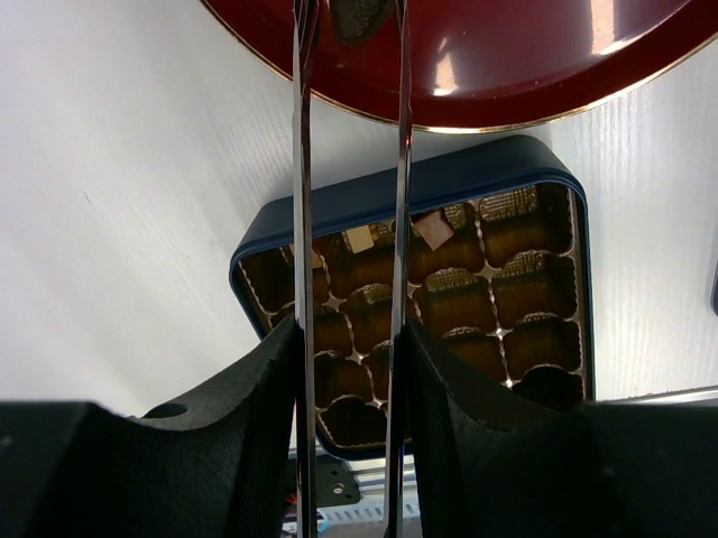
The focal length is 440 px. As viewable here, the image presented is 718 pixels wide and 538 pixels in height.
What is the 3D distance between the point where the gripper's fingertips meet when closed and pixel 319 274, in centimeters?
10.6

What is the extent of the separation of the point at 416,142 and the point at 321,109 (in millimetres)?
55

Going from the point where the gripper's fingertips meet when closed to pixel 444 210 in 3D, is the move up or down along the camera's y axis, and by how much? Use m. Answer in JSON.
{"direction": "up", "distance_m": 0.050}

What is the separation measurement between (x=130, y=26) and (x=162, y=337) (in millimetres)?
220

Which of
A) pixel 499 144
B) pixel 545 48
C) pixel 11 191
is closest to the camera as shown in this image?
pixel 545 48

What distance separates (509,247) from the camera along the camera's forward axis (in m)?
0.24

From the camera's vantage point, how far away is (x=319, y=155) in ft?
0.83

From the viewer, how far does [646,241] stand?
267mm

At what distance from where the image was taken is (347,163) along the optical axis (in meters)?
0.26

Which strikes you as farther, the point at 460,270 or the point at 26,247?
the point at 26,247

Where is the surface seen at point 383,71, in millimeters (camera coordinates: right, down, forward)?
(12, -101, 222)

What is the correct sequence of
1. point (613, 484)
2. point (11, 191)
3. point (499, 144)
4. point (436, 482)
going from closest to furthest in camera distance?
point (613, 484) → point (436, 482) → point (499, 144) → point (11, 191)

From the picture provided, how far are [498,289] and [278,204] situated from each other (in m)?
0.14

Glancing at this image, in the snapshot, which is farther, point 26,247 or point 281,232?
point 26,247

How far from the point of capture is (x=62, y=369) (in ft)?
1.24

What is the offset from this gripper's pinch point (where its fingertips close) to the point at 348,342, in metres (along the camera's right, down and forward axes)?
(-0.004, 0.026, 0.127)

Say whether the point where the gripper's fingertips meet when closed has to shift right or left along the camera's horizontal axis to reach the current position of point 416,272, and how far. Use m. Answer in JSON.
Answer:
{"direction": "right", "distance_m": 0.034}

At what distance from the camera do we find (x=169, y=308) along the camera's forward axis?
1.075 feet

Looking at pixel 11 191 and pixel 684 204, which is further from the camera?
pixel 11 191

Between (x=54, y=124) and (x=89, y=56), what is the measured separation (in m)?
0.05

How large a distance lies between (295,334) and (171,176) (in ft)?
0.62

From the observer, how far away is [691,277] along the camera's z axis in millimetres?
278

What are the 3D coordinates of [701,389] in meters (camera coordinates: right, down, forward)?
(0.261, 0.090, 0.332)

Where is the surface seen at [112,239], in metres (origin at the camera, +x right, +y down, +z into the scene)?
(-0.168, -0.022, 0.297)

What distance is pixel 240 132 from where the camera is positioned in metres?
0.25

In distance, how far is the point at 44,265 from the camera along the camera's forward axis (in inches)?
12.37

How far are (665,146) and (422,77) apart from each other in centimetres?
13.8
